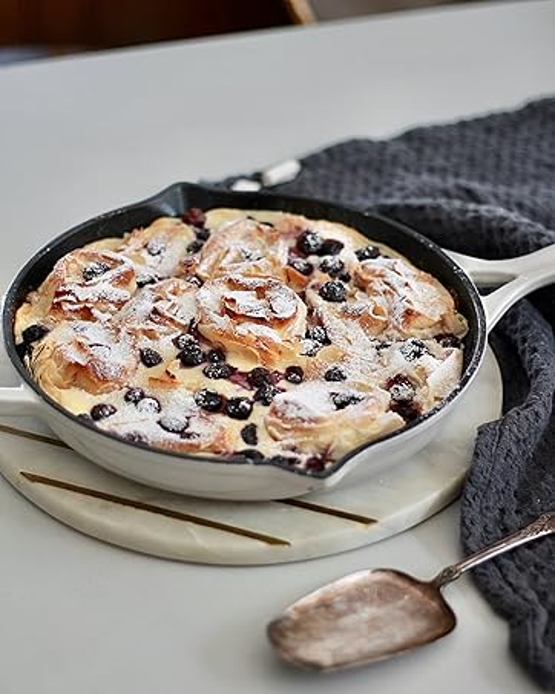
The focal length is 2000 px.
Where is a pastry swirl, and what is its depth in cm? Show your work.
Pixel: (252, 317)
Edge pixels: (198, 296), (302, 336)
Span in pixels = sqrt((302 - 198)^2 + (336 - 296)^2) = 111 px
Actual span ≈ 6.0 cm
Depth = focal length * actual span / span in pixels = 2000 * 6.0 / 111 = 108.1 cm
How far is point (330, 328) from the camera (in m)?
1.085
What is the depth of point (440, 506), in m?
1.036
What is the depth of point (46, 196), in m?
1.312
